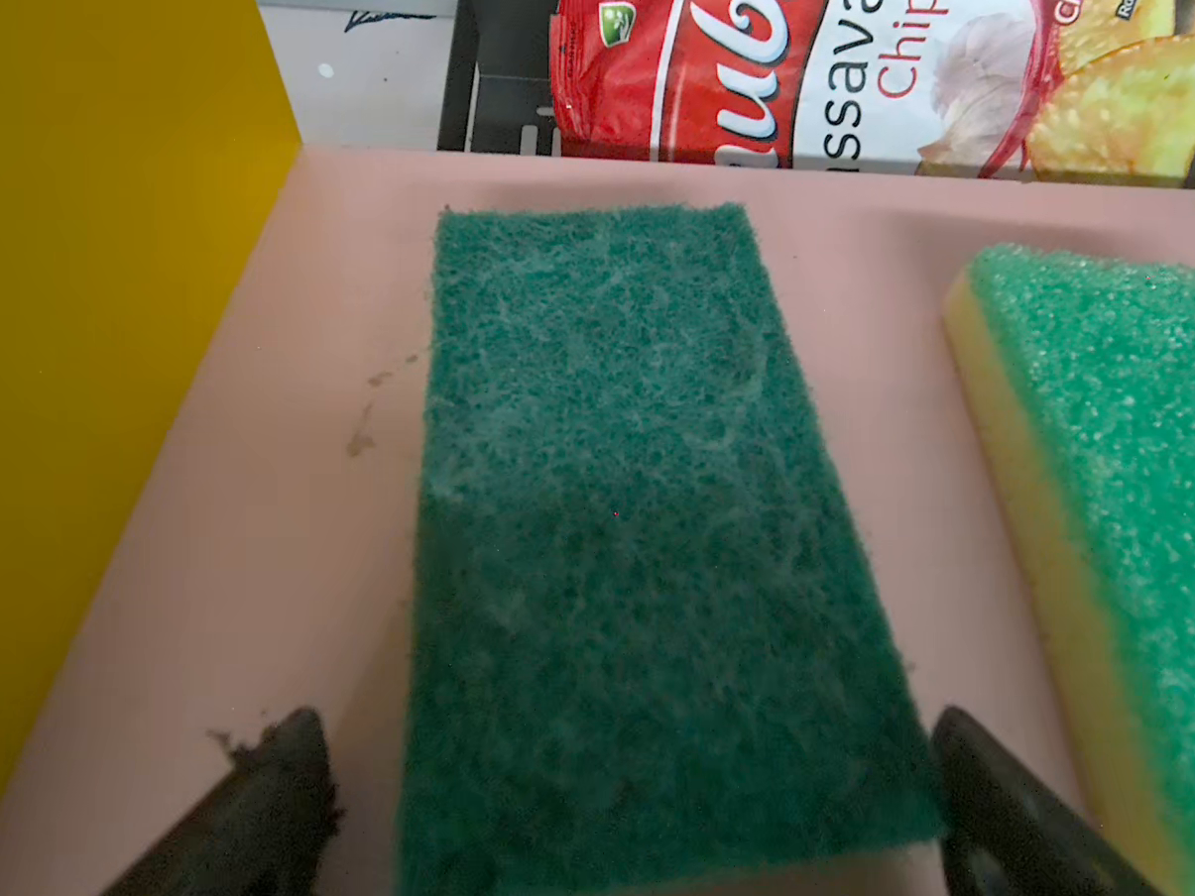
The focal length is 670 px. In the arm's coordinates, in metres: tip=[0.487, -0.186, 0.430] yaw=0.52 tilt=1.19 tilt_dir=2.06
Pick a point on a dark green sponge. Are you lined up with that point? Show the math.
Dark green sponge: pixel (662, 715)
Going straight down, the gripper lands at: (617, 742)
Error right in the picture: about 0.006 m
Error up in the picture: about 0.001 m
Picture right, in the arm's axes = (cos(yaw), sin(yaw)) = (cos(0.52), sin(0.52)) = (0.868, 0.497)
Picture up, in the arm's axes = (-sin(yaw), cos(yaw)) = (-0.497, 0.868)
Move = error right * picture right + error up * picture up = 0.006 * (0.868, 0.497) + 0.001 * (-0.497, 0.868) = (0.005, 0.004) m
Goal = tip + move = (0.487, -0.186) + (0.005, 0.004) = (0.492, -0.182) m
Length of the move = sqrt(0.005^2 + 0.004^2) = 0.006 m
Lined up (within 0.02 m)? 0.006 < 0.02, so yes
